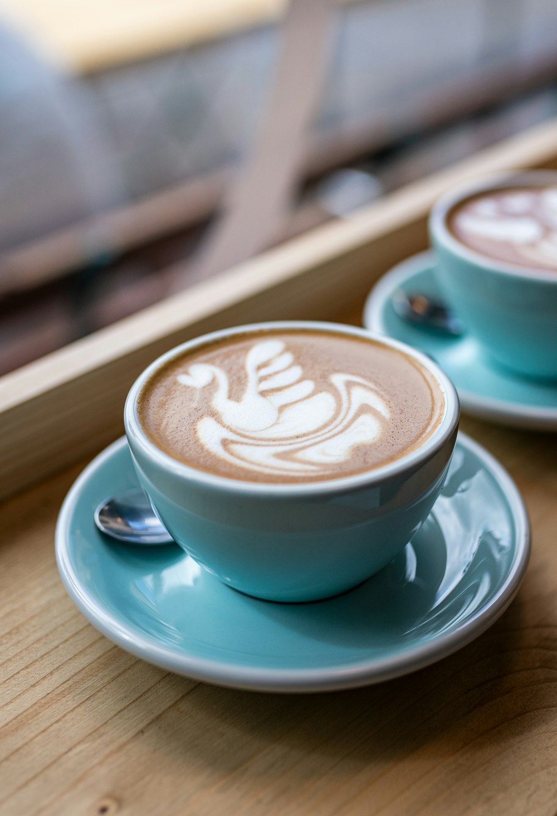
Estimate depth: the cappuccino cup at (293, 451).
The cappuccino cup at (293, 451) sits about 38.0 centimeters away.
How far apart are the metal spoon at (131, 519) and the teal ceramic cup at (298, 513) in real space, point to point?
Close to 8.8 centimeters.
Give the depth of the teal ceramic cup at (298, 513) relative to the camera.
Approximately 35.7 centimeters.
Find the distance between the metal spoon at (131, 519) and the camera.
It's about 42.4 centimeters away.
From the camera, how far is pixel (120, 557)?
Roughly 41.3 centimeters from the viewpoint.
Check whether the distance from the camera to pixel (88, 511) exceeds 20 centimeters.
yes
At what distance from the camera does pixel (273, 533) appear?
Around 36.2 centimeters.
